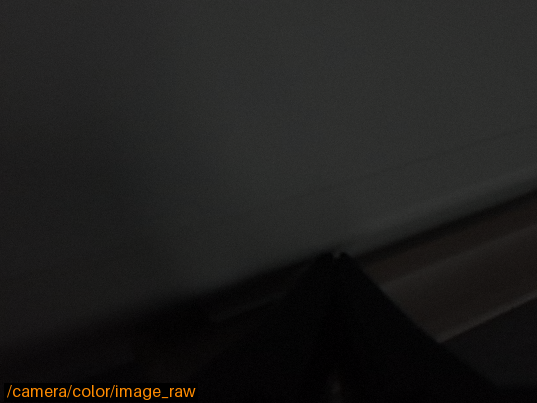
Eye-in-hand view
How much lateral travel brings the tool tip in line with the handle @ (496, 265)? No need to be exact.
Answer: 4 centimetres right
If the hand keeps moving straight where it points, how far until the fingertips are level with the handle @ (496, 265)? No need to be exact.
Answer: roughly 3 centimetres
